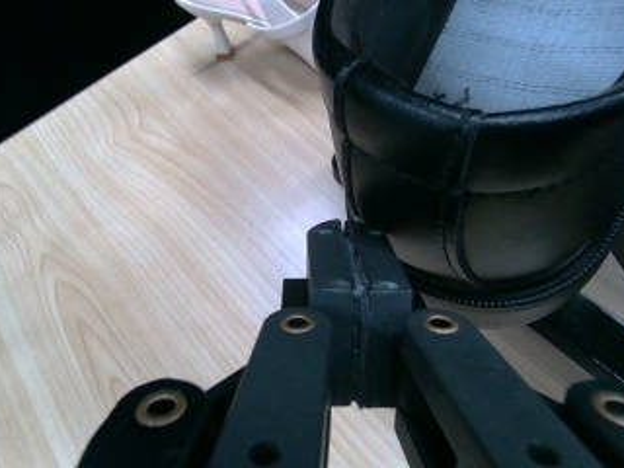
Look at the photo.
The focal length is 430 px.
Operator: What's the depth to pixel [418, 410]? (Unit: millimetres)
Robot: Pixel [418, 410] sits about 73 mm away.
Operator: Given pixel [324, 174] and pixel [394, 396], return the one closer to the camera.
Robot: The nearer one is pixel [394, 396].
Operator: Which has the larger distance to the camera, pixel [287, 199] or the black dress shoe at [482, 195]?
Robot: My answer is pixel [287, 199].
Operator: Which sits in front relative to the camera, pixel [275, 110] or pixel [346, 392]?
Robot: Pixel [346, 392] is closest.
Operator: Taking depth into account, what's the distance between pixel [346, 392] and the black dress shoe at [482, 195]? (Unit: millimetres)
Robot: Roughly 47 mm in a straight line.
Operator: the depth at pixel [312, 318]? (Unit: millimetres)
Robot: Roughly 73 mm from the viewpoint.
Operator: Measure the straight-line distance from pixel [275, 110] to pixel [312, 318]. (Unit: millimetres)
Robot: Straight line: 297 mm.
